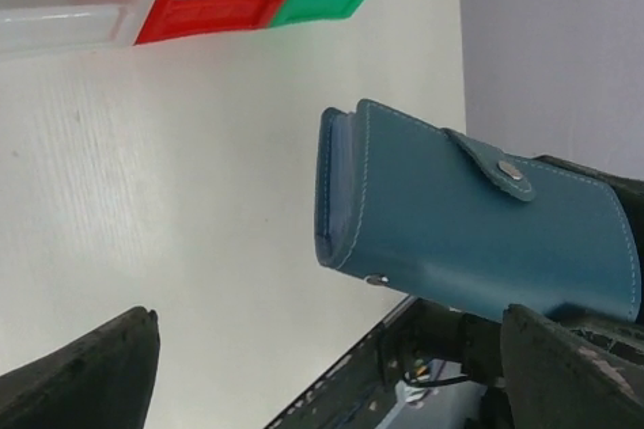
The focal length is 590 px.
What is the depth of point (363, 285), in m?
0.632
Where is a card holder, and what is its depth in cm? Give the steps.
Pixel: (458, 221)
Opposite edges: (318, 173), (641, 287)
Span in pixels = sqrt((641 - 318)^2 + (287 - 173)^2) = 343 px
Actual span: about 11.1 cm
Distance from the camera = focal length * actual span / span in pixels = 590 * 11.1 / 343 = 19.1 cm
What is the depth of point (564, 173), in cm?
21.7
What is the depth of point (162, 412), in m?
0.404
